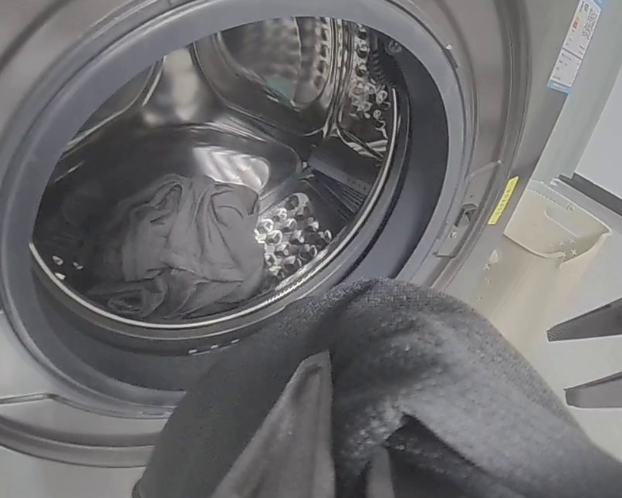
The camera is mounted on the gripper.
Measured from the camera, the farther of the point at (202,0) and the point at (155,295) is the point at (155,295).
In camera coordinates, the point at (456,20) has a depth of 205 mm.
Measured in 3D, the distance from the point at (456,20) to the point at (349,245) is 240 mm.
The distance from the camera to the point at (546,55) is 267 mm.
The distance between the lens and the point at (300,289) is 403 mm.
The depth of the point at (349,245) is 399 mm.
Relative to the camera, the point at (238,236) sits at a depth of 432 mm.
